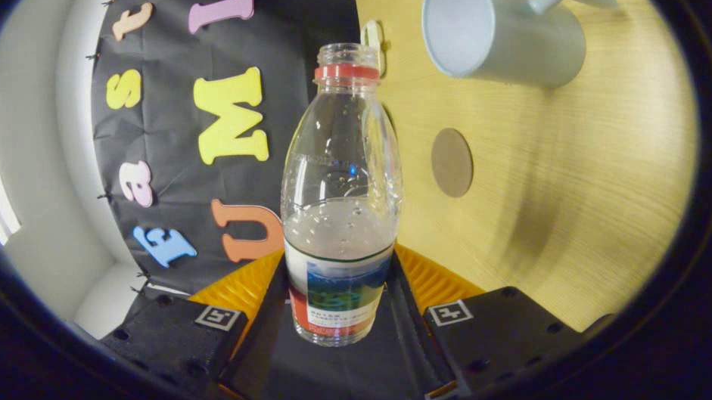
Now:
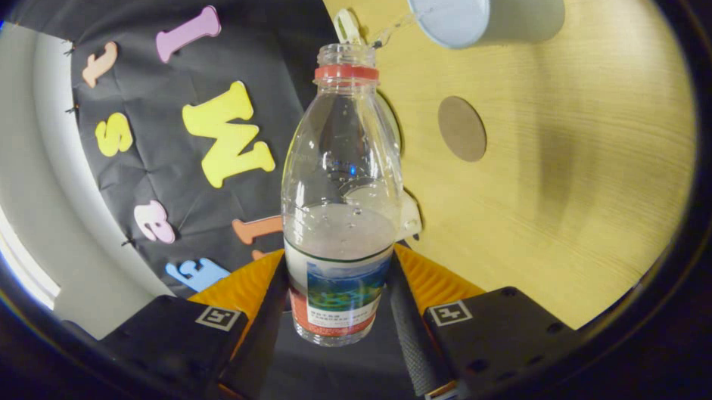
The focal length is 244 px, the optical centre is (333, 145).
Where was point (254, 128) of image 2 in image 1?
[258, 116]
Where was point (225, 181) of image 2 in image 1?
[217, 159]
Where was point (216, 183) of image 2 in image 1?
[207, 159]
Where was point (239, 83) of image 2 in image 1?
[255, 69]
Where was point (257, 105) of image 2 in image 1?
[267, 94]
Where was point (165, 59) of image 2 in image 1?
[193, 30]
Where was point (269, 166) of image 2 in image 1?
[263, 156]
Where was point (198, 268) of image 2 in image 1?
[165, 238]
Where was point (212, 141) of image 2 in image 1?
[215, 118]
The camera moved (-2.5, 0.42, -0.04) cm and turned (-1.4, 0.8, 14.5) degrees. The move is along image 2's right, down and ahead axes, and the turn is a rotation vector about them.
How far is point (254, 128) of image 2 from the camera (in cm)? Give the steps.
In image 1: (258, 116)
Lens distortion: small
Without the rotation = (258, 116) rotated by (1.4, -0.8, -14.5) degrees = (248, 130)
Parallax in x = 248 - 254 = -6 px, too small to triangulate
Estimated depth ~ 80.6 cm
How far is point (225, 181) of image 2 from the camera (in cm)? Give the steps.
In image 1: (217, 159)
Lens distortion: too large to triangulate
Estimated depth ~ 81.1 cm
